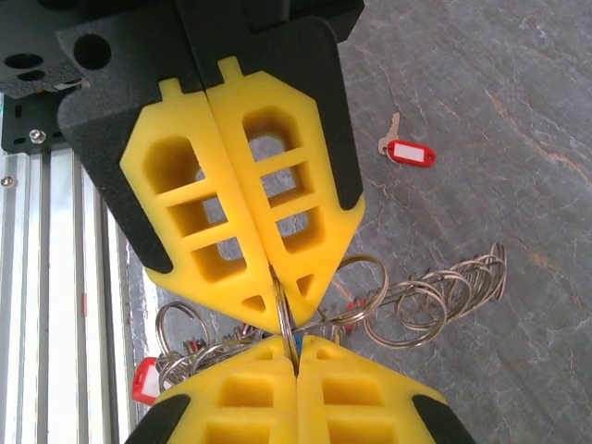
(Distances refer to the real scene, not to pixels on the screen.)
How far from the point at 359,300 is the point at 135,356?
18.7cm

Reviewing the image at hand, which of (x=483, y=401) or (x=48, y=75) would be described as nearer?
(x=48, y=75)

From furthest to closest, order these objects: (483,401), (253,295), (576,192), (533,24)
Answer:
(533,24) > (576,192) > (483,401) > (253,295)

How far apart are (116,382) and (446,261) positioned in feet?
0.95

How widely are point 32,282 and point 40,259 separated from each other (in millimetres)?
20

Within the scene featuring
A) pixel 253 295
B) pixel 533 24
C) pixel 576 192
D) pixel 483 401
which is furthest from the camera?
pixel 533 24

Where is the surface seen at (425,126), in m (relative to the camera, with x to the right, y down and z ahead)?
(0.129, -0.095, 0.369)

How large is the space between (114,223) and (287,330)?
11.40 inches

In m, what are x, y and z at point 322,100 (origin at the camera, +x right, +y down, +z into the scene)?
(0.005, -0.025, 0.075)

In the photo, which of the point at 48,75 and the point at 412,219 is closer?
the point at 48,75

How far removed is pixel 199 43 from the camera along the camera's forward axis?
0.07 metres

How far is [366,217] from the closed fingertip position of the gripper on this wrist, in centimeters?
24.9

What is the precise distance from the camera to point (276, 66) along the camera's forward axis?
0.07m

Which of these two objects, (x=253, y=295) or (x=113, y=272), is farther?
(x=113, y=272)

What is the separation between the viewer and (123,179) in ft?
0.24

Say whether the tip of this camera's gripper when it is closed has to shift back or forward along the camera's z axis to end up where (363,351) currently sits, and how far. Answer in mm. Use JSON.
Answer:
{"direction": "forward", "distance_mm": 198}

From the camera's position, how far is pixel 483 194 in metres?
0.34

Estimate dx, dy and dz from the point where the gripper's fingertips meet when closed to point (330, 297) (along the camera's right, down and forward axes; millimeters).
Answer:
(26, 31, 213)

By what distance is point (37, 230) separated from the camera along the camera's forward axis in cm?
32.0

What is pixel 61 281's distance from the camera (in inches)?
12.05

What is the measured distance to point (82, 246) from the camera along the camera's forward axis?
12.53 inches

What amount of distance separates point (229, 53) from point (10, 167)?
37.7cm

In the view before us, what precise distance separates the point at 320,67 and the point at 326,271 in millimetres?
48

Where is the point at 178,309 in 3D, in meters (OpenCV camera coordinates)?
(-0.100, 0.075, 0.298)

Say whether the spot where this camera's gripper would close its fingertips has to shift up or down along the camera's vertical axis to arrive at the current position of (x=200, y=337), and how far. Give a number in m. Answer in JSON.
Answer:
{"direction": "down", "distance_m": 0.060}

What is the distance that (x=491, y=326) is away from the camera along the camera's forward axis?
30.1cm

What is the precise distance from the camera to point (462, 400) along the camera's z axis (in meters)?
0.28
